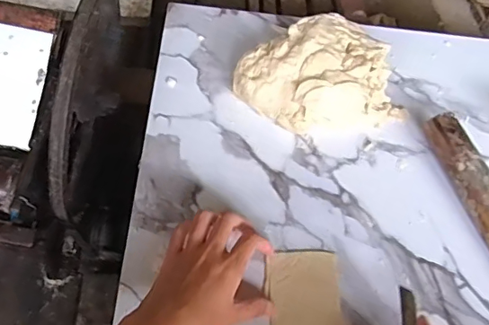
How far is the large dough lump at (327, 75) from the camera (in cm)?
55.5
